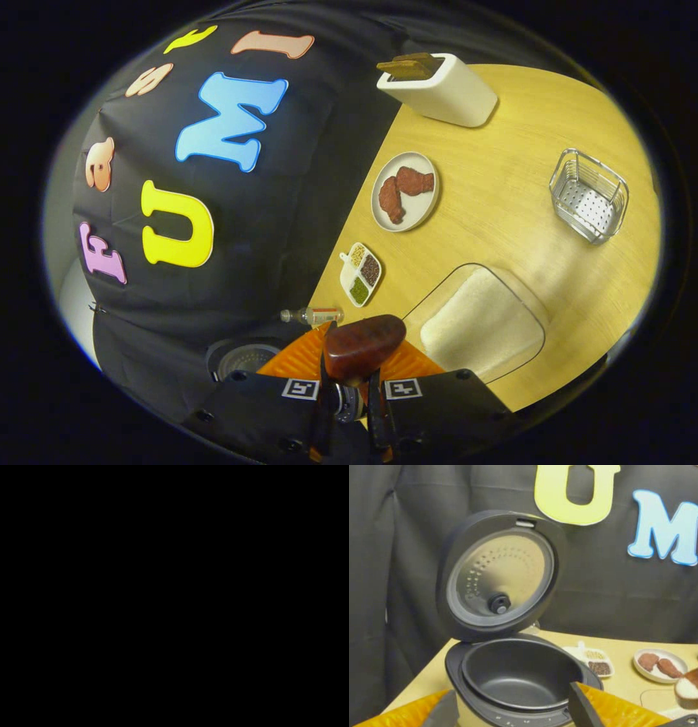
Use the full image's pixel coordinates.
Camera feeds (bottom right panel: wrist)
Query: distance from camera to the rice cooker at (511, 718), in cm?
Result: Somewhere near 27.7 centimeters.
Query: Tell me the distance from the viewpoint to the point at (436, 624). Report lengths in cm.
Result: That's 93.9 centimeters.
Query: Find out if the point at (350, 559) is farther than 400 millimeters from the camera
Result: Yes
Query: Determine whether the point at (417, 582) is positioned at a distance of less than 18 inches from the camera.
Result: No
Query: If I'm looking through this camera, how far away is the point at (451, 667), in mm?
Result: Roughly 364 millimeters from the viewpoint.
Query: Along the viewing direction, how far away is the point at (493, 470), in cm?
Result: Maybe 76.1 centimeters.
